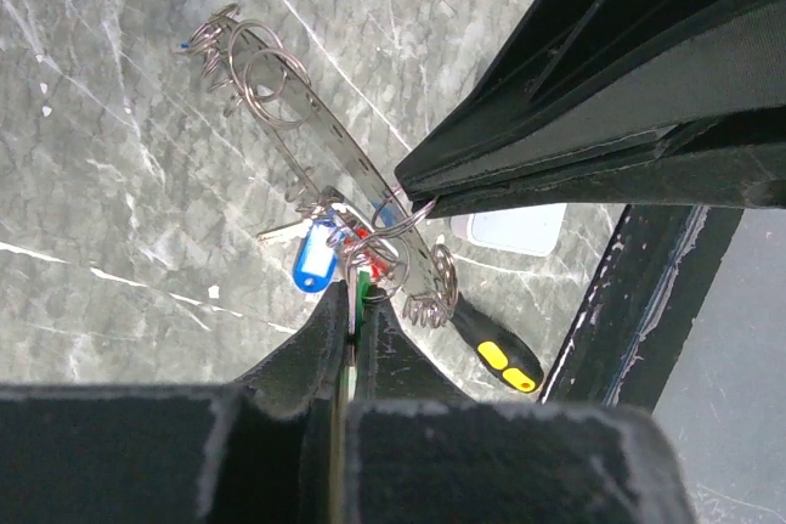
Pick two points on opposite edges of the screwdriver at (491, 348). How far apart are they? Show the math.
Real size ≈ 2.7 cm
Edge pixels: (481, 359), (509, 330)
Size in the image = √((509 - 481)² + (359 - 330)²) = 40 px
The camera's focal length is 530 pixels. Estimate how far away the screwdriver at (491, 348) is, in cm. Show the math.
Distance from the camera = focal length · real size / size in the image = 530 · 2.7 / 40 = 35.8 cm
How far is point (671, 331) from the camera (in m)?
0.430
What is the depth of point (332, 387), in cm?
7.9
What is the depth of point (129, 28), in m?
0.255
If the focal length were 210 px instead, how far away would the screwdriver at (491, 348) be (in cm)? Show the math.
Distance from the camera = focal length · real size / size in the image = 210 · 2.7 / 40 = 14.2 cm
